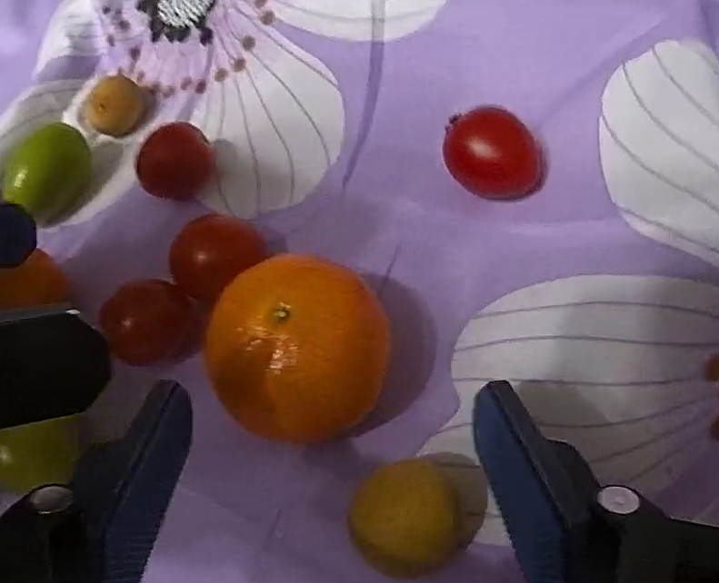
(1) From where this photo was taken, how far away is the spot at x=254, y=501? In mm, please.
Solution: 139
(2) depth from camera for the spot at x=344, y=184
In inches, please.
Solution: 7.4
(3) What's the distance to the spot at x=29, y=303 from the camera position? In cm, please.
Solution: 15.5
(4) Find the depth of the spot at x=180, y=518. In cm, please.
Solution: 14.0
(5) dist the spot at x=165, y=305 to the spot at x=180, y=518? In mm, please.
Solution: 61
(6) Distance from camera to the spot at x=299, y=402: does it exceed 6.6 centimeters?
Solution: Yes.
